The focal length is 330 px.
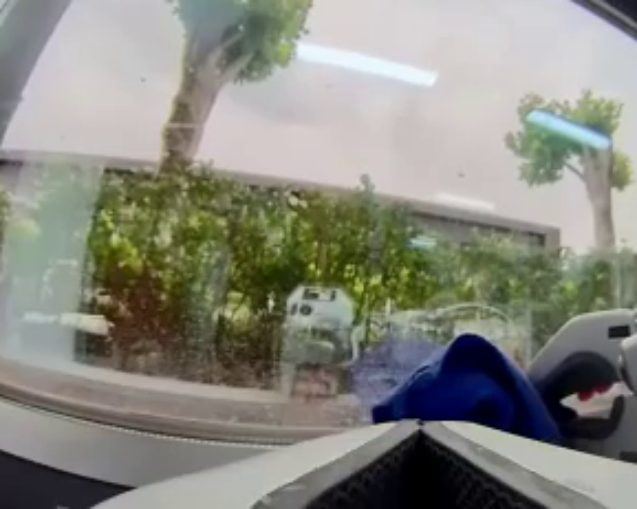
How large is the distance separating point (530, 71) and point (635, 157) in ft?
0.64

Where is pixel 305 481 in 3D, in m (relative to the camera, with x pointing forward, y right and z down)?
(0.072, -0.006, 0.054)

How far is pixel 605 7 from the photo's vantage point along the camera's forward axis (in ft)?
0.99

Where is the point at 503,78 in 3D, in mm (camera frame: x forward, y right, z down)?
(327, 209, -216)

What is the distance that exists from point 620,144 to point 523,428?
0.42m

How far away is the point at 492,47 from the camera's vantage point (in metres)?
0.33

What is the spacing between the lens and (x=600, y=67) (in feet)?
1.06

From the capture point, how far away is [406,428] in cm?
9.7

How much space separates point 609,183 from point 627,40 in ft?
0.91

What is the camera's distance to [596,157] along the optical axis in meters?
0.31

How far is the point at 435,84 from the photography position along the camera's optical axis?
328 millimetres

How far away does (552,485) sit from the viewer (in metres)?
0.05

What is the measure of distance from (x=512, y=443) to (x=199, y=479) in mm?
85

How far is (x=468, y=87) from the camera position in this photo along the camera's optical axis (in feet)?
1.07

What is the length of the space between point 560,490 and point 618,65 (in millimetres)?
574

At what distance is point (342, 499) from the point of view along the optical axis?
0.231ft

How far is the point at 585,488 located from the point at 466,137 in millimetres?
344

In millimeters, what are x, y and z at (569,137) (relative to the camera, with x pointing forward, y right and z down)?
(319, 299, -149)
